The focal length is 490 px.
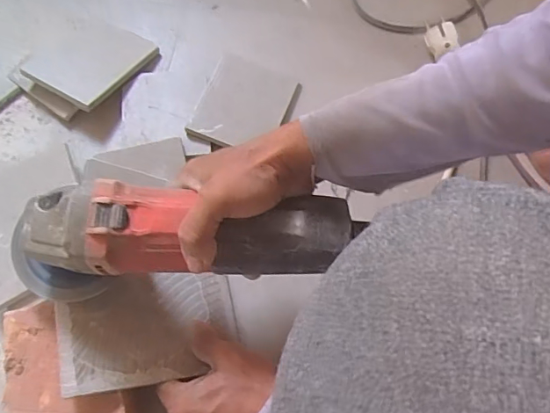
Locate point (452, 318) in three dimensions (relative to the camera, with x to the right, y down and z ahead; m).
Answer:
(0.034, 0.021, 0.094)

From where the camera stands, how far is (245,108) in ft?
1.804

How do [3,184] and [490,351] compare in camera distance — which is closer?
[490,351]

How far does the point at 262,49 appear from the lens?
23.16 inches

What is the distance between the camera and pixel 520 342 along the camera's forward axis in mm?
88

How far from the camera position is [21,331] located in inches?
16.18

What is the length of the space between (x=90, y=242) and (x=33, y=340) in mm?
135

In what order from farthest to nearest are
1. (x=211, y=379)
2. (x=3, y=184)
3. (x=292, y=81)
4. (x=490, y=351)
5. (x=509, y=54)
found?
(x=292, y=81)
(x=3, y=184)
(x=211, y=379)
(x=509, y=54)
(x=490, y=351)

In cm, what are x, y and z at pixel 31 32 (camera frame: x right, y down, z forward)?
(-28.1, -20.0, 57.0)

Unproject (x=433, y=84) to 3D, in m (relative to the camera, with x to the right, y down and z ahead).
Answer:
(0.099, -0.076, 0.308)

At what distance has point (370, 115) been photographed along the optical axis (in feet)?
1.055

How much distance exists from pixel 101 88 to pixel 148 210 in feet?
0.798

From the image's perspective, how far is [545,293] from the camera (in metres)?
0.090

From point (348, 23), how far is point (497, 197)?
570mm

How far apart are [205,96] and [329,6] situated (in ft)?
0.707

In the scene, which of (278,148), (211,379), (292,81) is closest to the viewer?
(278,148)

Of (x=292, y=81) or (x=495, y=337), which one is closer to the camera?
(x=495, y=337)

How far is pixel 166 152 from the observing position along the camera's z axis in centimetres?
51.2

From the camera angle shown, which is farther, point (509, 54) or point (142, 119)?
point (142, 119)

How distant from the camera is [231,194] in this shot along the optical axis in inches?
12.76

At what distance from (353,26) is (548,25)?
37.5 cm

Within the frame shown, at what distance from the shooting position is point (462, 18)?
0.637 metres

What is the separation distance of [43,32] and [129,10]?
103mm
